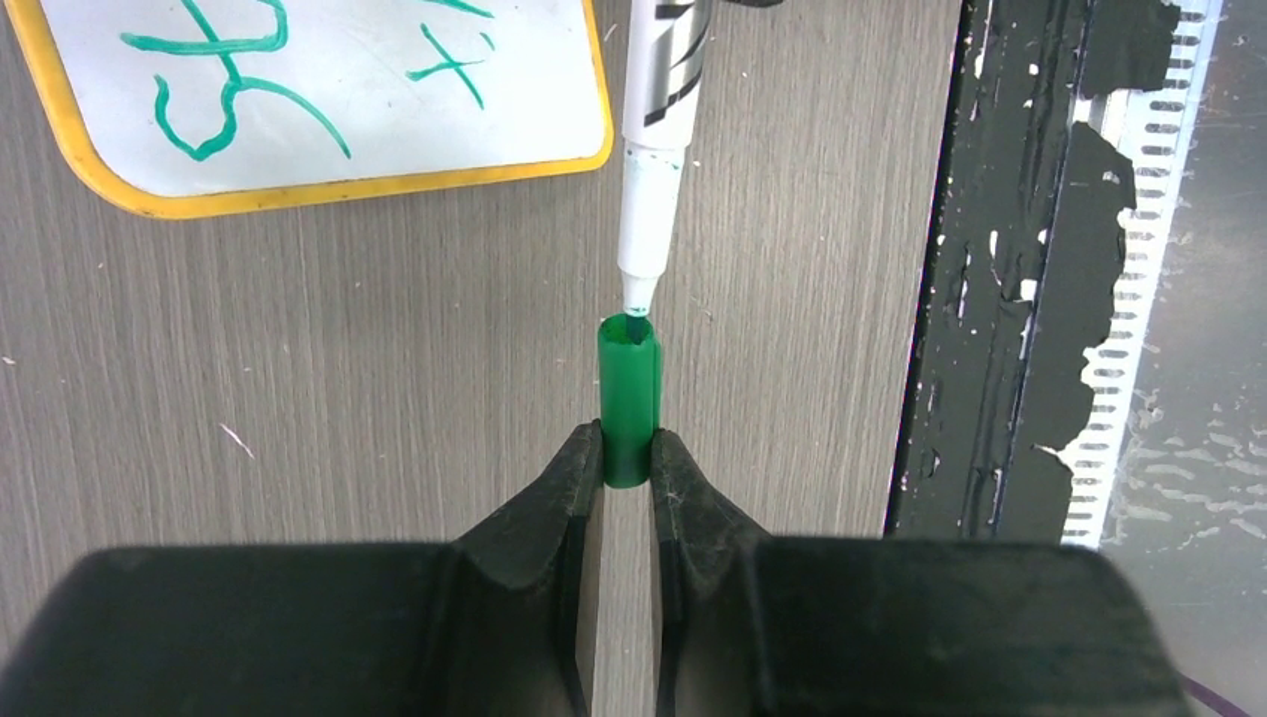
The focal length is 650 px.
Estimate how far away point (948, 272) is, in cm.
35.2
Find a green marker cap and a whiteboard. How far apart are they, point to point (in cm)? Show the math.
Green marker cap: pixel (626, 351), depth: about 12.2 cm
Whiteboard: pixel (239, 96), depth: about 18.3 cm
Offset across the image: about 13.4 cm
Depth offset = 18.3 - 12.2 = 6.1 cm
Total distance = sqrt(offset across the image^2 + depth offset^2) = sqrt(13.4^2 + 6.1^2) = 14.7 cm
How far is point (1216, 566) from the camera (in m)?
0.395
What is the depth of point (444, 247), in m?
0.340
